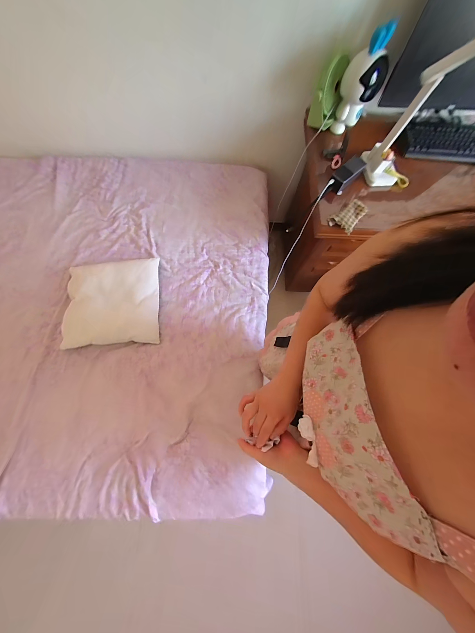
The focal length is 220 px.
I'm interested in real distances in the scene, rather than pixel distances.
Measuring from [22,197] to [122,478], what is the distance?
132.8 centimetres

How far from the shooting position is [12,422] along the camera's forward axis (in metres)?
0.80

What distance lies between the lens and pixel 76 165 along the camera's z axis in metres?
1.20

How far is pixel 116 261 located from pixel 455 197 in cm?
133.7

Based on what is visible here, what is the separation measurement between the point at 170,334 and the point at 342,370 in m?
0.73

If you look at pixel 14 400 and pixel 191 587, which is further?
pixel 191 587

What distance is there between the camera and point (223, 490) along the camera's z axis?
0.75 m

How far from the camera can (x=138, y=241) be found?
1019 mm

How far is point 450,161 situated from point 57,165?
1.70 metres

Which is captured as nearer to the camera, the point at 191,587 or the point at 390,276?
the point at 390,276

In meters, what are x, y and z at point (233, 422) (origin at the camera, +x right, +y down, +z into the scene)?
(-0.015, 0.381, 0.796)

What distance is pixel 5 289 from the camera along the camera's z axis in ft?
3.09

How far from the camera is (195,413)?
0.81 meters

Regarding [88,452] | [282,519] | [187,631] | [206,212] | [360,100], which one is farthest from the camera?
[282,519]

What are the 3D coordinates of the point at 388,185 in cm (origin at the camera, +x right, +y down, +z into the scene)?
(53.0, -46.0, 77.7)

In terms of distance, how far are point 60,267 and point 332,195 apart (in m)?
1.14

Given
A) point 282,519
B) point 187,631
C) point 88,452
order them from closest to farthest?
point 88,452 < point 187,631 < point 282,519

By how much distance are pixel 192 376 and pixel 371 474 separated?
2.254 ft

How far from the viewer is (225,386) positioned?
0.84 m

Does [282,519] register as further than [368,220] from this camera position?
Yes

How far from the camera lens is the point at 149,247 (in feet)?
3.35

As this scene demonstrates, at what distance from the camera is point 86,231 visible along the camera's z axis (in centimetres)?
103.3

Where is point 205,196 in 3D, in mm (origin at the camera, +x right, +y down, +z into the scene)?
(-154, -589, 1087)
